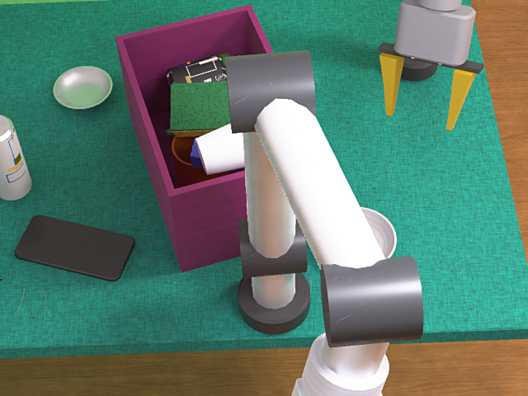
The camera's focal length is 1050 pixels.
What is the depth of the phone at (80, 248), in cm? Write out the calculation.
Actual size ≈ 15.6 cm
Opposite edges: (23, 235), (127, 260)
Size in the image = √((127 - 23)² + (260 - 235)²) = 107 px
Depth = focal length × actual size / size in the image = 1050 × 15.6 / 107 = 153.1 cm
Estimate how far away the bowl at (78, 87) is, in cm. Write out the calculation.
Actual size ≈ 8.9 cm
Opposite edges: (54, 87), (111, 87)
Size in the image = 111 - 54 = 57 px
Depth = focal length × actual size / size in the image = 1050 × 8.9 / 57 = 163.9 cm
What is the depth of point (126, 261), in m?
1.445
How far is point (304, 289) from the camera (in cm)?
137.5
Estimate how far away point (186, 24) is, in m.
1.492
